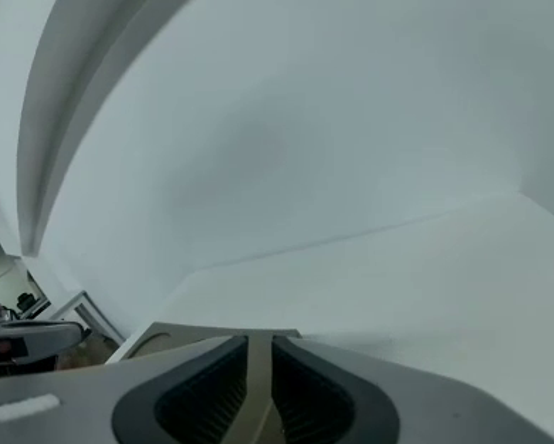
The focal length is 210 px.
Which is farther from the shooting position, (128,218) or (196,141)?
(128,218)

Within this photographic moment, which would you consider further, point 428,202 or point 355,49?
point 428,202

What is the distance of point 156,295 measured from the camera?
32.06 inches

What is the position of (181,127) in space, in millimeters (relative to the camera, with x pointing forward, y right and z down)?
(429, -209, -212)

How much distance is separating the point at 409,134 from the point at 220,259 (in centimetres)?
51.1

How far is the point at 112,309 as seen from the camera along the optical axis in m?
1.230

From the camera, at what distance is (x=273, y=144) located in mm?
388

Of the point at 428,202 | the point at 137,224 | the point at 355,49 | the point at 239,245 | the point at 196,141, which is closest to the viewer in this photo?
the point at 355,49

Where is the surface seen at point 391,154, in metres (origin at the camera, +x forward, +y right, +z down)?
(0.330, 0.189, -0.112)

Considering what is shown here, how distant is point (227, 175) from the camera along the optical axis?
44.7cm

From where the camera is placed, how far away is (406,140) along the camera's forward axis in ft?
1.025

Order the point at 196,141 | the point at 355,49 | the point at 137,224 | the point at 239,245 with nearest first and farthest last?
the point at 355,49 < the point at 196,141 < the point at 239,245 < the point at 137,224

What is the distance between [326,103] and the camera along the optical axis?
32.8 centimetres

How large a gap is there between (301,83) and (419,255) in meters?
0.326

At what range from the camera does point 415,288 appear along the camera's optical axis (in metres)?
0.239

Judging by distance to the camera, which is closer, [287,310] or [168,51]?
[287,310]

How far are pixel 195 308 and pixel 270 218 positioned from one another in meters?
0.250

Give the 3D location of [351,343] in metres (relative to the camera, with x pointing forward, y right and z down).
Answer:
(0.211, 0.084, 0.132)

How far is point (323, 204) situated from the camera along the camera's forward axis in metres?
0.408

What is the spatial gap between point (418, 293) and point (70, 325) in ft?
1.294

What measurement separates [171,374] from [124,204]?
0.735 m

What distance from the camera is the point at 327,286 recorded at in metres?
0.315

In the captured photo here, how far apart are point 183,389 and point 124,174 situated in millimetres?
687
